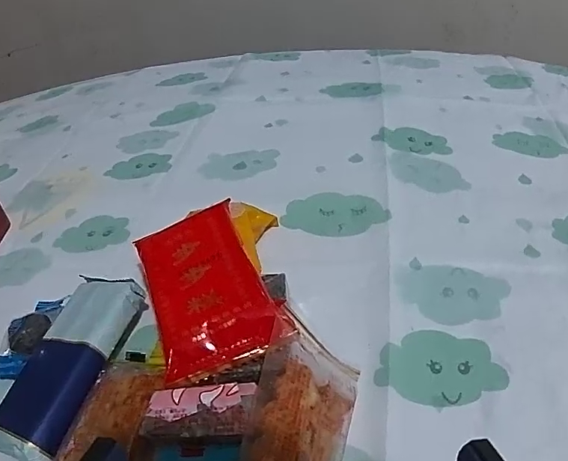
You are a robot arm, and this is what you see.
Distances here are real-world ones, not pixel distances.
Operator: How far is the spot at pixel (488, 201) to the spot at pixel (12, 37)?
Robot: I'd say 1544mm.
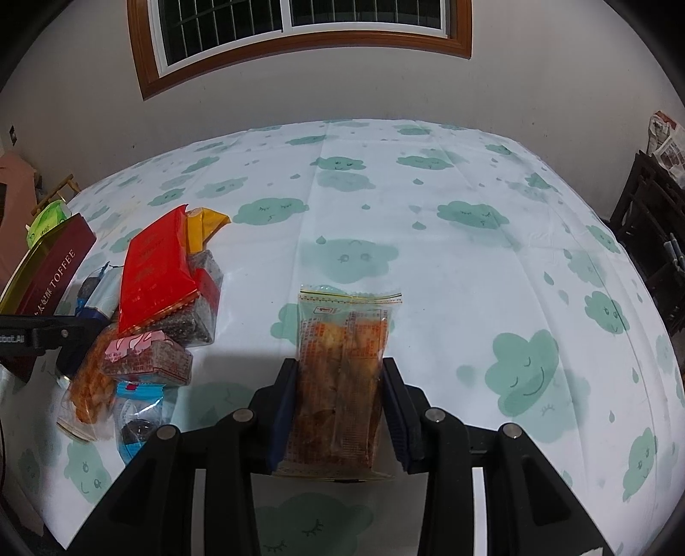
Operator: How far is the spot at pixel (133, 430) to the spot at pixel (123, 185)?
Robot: I'd say 548mm.
